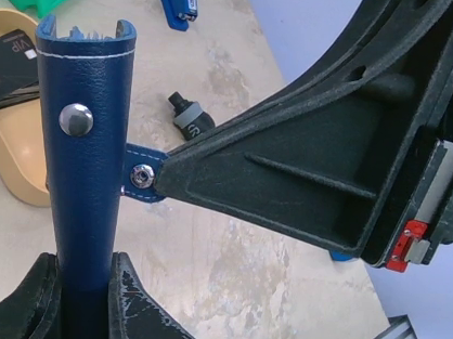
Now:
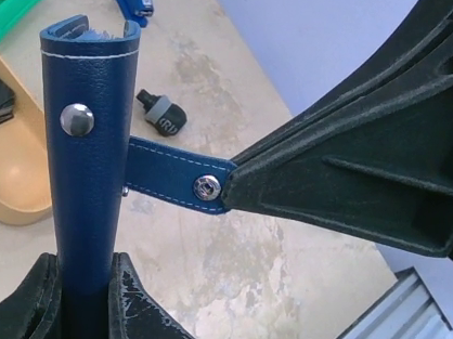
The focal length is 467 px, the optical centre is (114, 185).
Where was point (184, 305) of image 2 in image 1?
[186, 316]
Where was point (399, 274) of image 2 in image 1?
[392, 320]
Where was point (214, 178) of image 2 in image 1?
moved
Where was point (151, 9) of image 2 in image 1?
[195, 14]
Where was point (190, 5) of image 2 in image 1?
[230, 18]
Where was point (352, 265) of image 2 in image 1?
[350, 303]
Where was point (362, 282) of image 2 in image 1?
[357, 321]
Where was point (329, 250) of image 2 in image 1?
[330, 285]
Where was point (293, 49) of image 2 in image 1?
hidden
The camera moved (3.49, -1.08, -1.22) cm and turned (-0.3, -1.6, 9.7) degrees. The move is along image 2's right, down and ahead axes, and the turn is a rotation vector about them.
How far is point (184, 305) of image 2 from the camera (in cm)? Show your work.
Same point in image 1: (186, 316)
Lens distortion: small
Corrected for the turn = (186, 316) rotated by (0.3, 1.6, -9.7) degrees = (220, 299)
Parallax in x = 220 - 184 = 36 px
Pixels from centre = 220 - 114 = 106 px
Depth = (focal length * move right - pixels from centre * move ahead) / parallax = (467 * 3.49 - 106 * (-1.22)) / 36 = (1629.83 - (-129.32)) / 36 = 1759.15 / 36 = 48.9 cm
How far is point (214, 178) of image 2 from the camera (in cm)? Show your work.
Same point in image 1: it moved, so can't triangulate
Estimated depth ≈ 16.1 cm
